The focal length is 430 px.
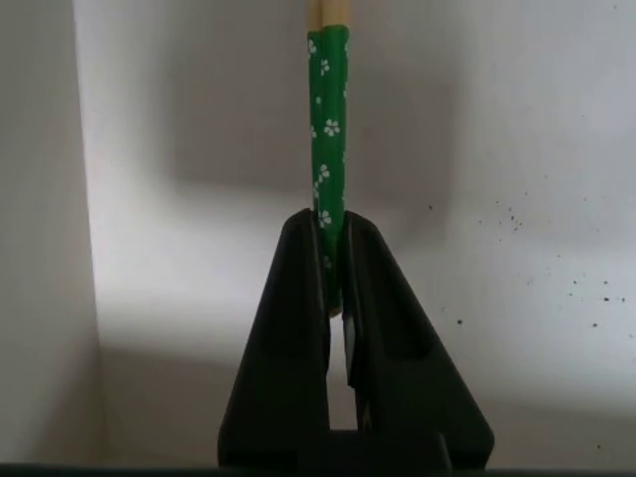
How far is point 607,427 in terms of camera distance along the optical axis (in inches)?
7.15

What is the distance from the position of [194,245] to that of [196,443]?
10.0 cm

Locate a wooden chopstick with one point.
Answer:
(325,105)

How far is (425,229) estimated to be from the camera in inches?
6.37

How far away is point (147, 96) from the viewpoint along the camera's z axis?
15.1cm

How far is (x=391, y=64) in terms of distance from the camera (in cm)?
14.3

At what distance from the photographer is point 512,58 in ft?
0.463

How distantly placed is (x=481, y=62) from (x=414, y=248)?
0.218 feet

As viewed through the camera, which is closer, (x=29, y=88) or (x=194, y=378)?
(x=29, y=88)

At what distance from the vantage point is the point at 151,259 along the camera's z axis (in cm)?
17.2

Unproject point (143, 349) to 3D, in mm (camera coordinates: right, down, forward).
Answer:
(-76, 48, 186)

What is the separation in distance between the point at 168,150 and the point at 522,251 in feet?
0.442

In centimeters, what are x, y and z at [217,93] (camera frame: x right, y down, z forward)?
(-3.5, -5.1, 15.1)

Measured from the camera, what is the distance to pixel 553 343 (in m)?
0.172

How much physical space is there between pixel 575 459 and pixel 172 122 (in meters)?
0.214

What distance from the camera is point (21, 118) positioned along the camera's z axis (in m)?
0.126
